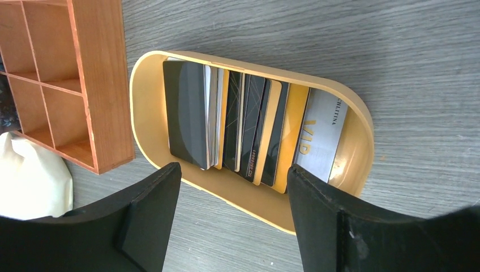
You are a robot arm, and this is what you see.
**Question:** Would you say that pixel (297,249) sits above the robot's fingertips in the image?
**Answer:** No.

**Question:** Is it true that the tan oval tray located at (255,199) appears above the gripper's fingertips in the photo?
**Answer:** No.

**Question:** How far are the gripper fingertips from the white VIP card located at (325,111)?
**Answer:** My estimate: 3 in.

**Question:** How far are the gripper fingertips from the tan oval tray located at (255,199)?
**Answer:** My estimate: 2 in.

